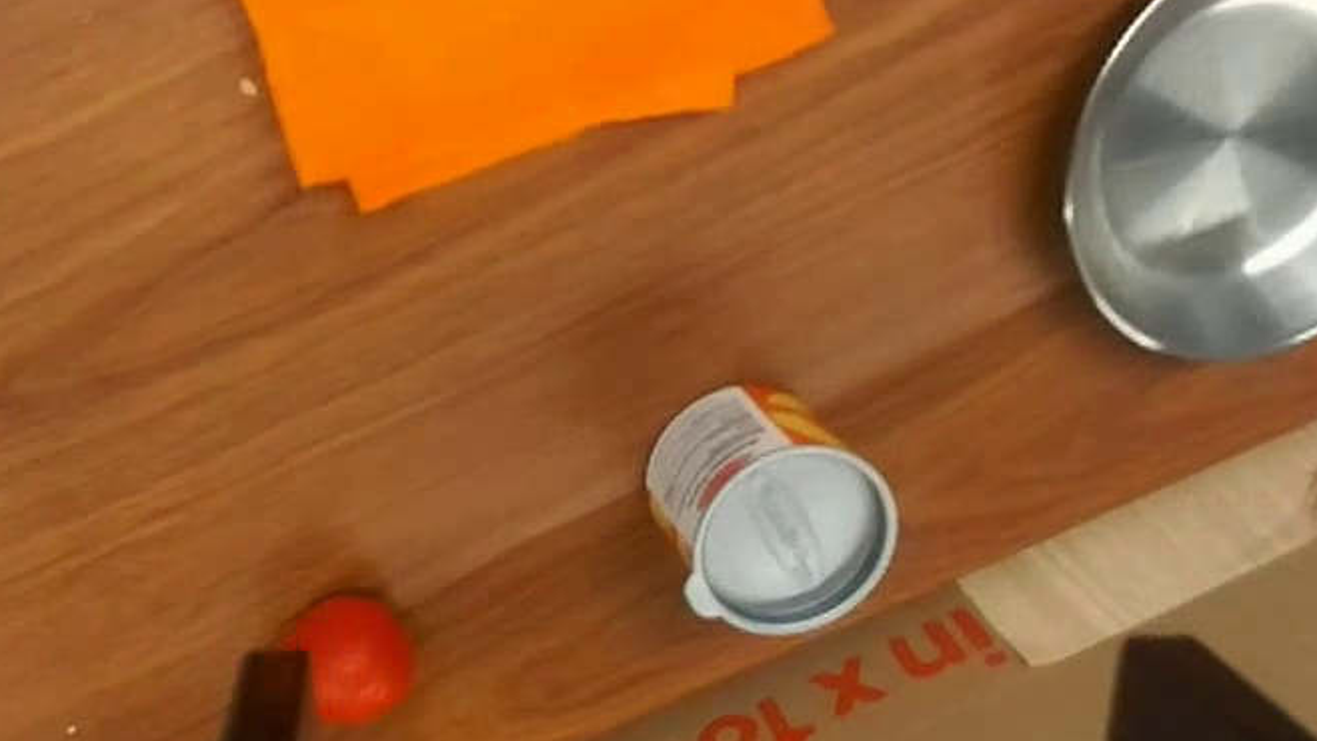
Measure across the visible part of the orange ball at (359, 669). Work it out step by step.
True size ≈ 4.3 cm
Edge pixels: (328, 597), (379, 716)
Size in pixels = √((379 - 328)² + (716 - 597)²) = 129 px
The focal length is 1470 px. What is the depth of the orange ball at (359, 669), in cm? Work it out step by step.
Depth = focal length × true size / size in pixels = 1470 × 4.3 / 129 = 49.0 cm
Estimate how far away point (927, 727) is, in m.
0.532
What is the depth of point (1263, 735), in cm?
13.4
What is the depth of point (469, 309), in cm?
46.9
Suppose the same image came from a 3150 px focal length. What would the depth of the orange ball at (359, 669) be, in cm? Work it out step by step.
Depth = focal length × true size / size in pixels = 3150 × 4.3 / 129 = 105.0 cm
